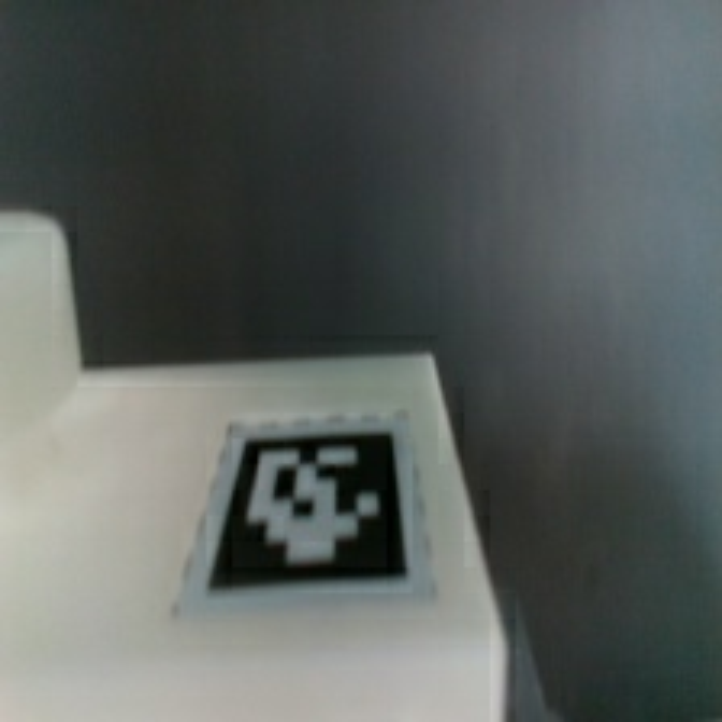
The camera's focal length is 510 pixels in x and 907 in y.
In three-dimensional space, how far apart are point (533, 465) and point (514, 333)? Reply in plain English.
Answer:
About 0.027 m.
In three-dimensional space, how far apart are point (182, 175) and point (269, 136)? Reply in plain English.
Answer:
About 0.024 m.
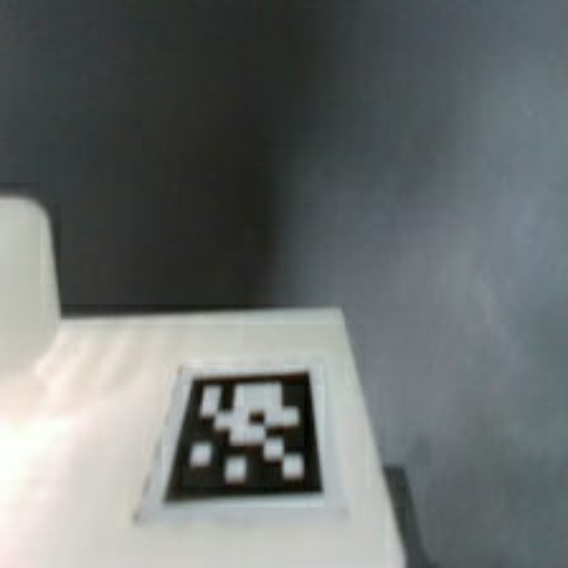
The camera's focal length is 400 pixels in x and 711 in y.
In three-dimensional space, how far apart are point (191, 49) and point (148, 264)? Reply in plain English.
Answer:
About 0.037 m.
In three-dimensional space, how far apart are point (427, 204) and point (465, 130)? Reply in plain English.
Answer:
About 0.015 m.
